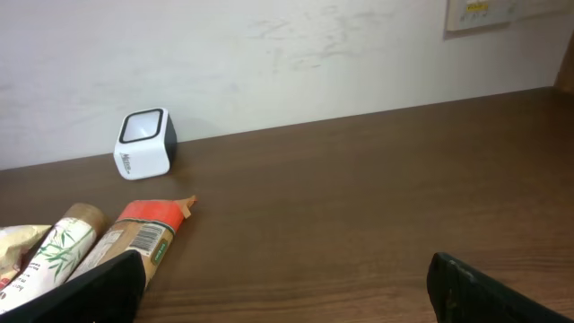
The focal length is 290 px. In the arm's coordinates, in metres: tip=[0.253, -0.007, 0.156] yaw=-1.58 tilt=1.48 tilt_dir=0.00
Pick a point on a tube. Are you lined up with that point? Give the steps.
Tube: at (56, 249)
Spot straight below the gripper: below the picture
Error right in the picture ≈ -0.281 m
Error up in the picture ≈ 0.166 m
Picture right, in the arm's axes = (cos(yaw), sin(yaw)) = (cos(-1.58), sin(-1.58)) = (-0.009, -1.000)
Picture up, in the arm's axes = (-sin(yaw), cos(yaw)) = (1.000, -0.009)
Move = error right × picture right + error up × picture up = -0.281 × (-0.009, -1.000) + 0.166 × (1.000, -0.009) = (0.169, 0.280) m
Goal = tip + move = (0.253, -0.007) + (0.169, 0.280) = (0.422, 0.273) m
Distance to move = √(0.169² + 0.280²) = 0.327 m
Lined up (within 0.02 m)? 0.327 ≥ 0.02, so no
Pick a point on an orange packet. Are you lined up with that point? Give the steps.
Orange packet: at (135, 237)
Spot straight below the gripper: below the picture
Error right in the picture ≈ -0.192 m
Error up in the picture ≈ 0.176 m
Picture right, in the arm's axes = (cos(yaw), sin(yaw)) = (cos(-1.58), sin(-1.58)) = (-0.009, -1.000)
Picture up, in the arm's axes = (-sin(yaw), cos(yaw)) = (1.000, -0.009)
Move = error right × picture right + error up × picture up = -0.192 × (-0.009, -1.000) + 0.176 × (1.000, -0.009) = (0.178, 0.190) m
Goal = tip + move = (0.253, -0.007) + (0.178, 0.190) = (0.431, 0.183) m
Distance to move = √(0.178² + 0.190²) = 0.260 m
Lined up (within 0.02 m)? 0.260 ≥ 0.02, so no
